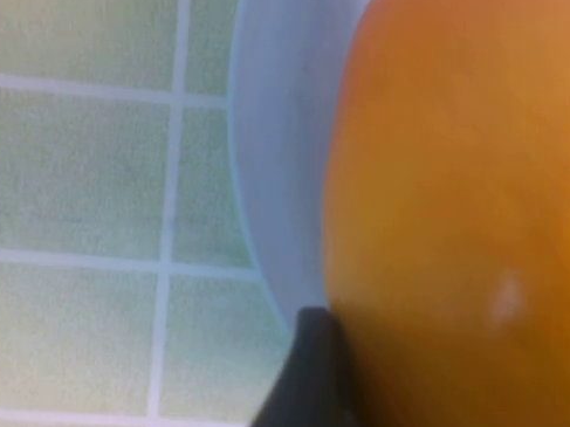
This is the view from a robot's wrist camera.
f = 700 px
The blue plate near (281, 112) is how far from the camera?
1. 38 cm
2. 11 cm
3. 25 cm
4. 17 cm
4
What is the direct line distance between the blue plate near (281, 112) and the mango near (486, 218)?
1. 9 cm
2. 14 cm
1
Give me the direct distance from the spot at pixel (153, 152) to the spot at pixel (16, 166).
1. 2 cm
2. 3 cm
2
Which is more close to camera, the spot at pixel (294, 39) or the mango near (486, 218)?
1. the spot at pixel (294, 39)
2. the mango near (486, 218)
2
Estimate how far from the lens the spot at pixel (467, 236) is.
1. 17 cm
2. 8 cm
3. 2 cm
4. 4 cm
2
